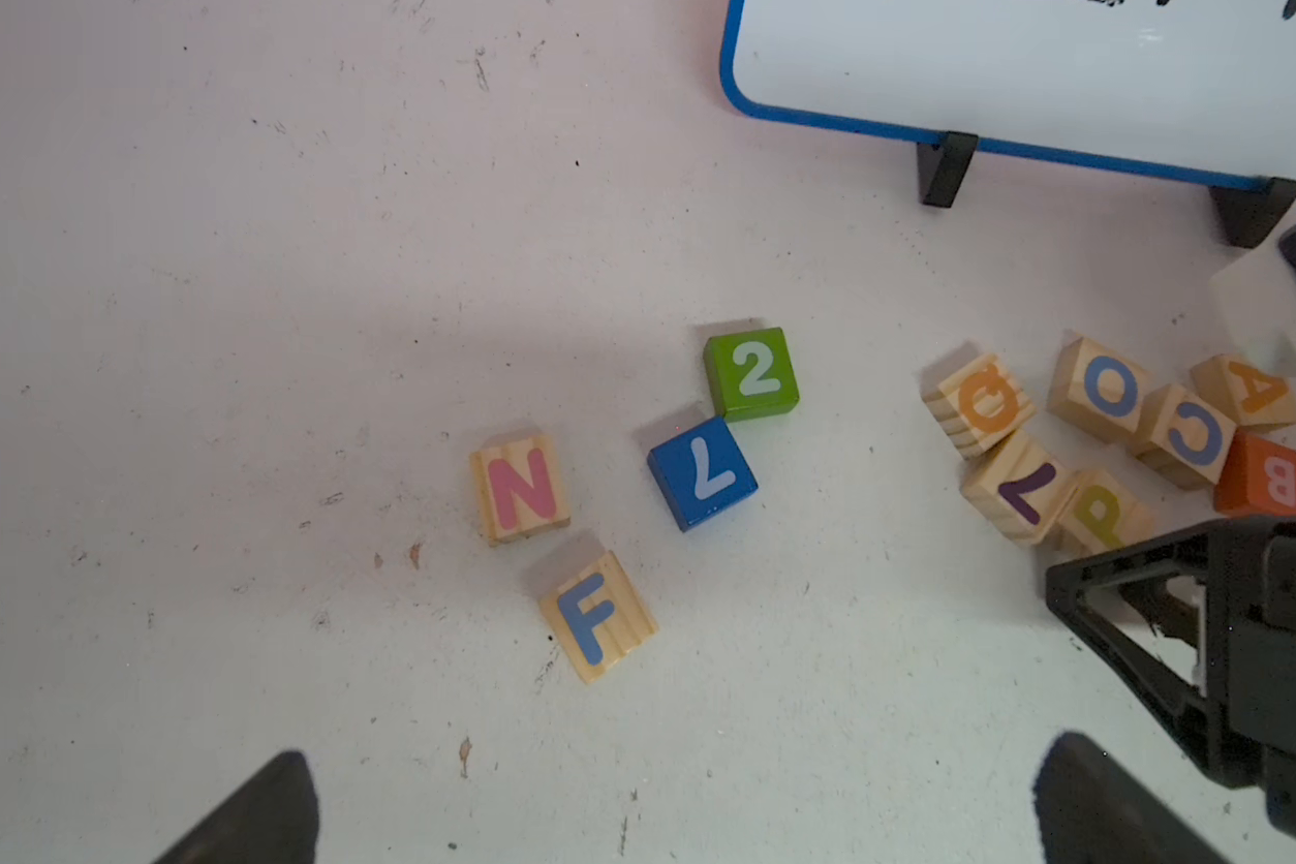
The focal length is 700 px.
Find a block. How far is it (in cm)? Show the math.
Location: (704, 476)
Opposite edges: (662, 493), (740, 452)
Apparent size = sqrt((740 - 662)^2 + (493 - 452)^2) = 88 px
True size: about 3.1 cm
Depth = focal length * true size / apparent size = 700 * 3.1 / 88 = 24.7 cm
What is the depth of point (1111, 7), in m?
0.267
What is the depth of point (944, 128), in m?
0.298
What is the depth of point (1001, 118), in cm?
29.4
